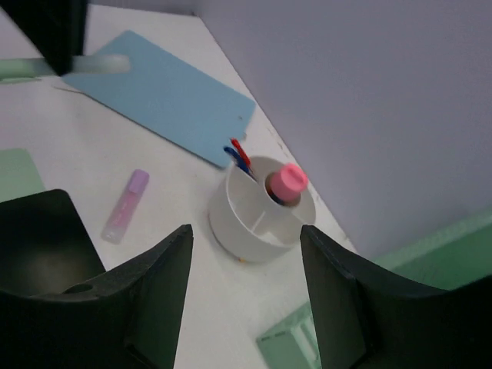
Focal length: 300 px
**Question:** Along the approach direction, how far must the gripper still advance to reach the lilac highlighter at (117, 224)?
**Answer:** 152 mm

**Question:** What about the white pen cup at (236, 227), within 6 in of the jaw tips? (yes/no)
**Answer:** No

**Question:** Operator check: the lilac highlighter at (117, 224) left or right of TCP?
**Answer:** Left

